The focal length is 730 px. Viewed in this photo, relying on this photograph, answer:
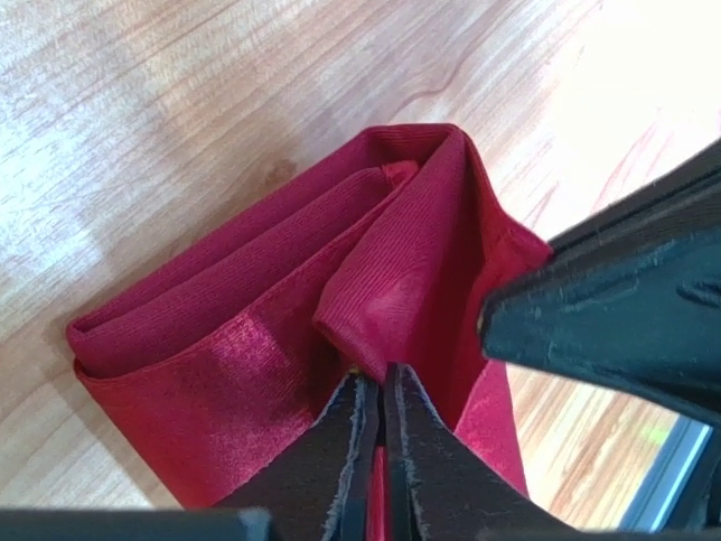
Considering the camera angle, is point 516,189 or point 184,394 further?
point 516,189

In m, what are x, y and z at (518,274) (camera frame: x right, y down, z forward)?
(0.028, 0.001, 0.129)

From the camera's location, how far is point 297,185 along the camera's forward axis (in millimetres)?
163

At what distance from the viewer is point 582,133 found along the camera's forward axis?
0.847ft

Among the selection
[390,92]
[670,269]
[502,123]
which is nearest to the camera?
[670,269]

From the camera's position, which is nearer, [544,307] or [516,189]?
[544,307]

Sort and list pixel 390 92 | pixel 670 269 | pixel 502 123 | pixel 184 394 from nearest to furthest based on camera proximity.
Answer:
1. pixel 670 269
2. pixel 184 394
3. pixel 390 92
4. pixel 502 123

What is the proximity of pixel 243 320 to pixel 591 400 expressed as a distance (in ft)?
0.683

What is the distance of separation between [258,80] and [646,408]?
0.881 feet

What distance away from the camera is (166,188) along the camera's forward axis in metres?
0.147

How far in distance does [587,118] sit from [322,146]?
0.126 meters

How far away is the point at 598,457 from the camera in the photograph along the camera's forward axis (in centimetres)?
31.4

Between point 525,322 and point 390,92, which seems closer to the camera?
point 525,322

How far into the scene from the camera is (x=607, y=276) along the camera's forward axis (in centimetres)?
11.6

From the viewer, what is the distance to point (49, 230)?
13.2 cm

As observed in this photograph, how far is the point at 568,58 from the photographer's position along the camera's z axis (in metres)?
0.244

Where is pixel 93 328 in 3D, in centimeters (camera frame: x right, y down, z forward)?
(-5.0, 1.1, 13.8)

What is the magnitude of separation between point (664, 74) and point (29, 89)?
25.5cm

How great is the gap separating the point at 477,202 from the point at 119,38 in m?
0.076

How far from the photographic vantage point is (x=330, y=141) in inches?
6.91

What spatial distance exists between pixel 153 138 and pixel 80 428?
5.8 cm

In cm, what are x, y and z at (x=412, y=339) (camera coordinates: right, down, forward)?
(1.0, 1.4, 14.3)

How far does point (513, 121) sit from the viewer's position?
0.227 metres
